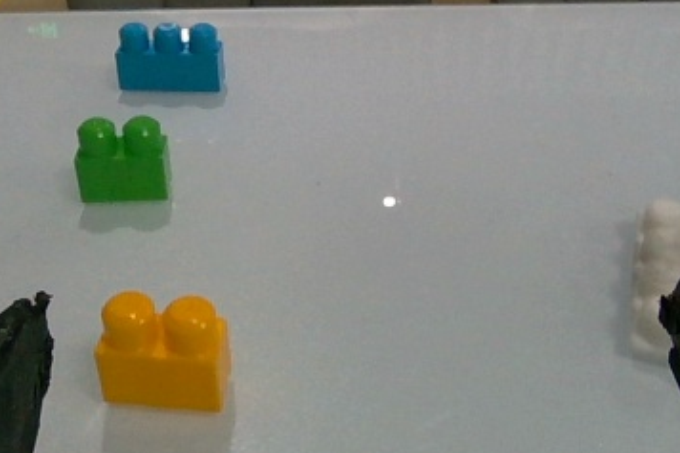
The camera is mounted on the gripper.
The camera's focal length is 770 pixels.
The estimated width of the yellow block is 2.6 in.
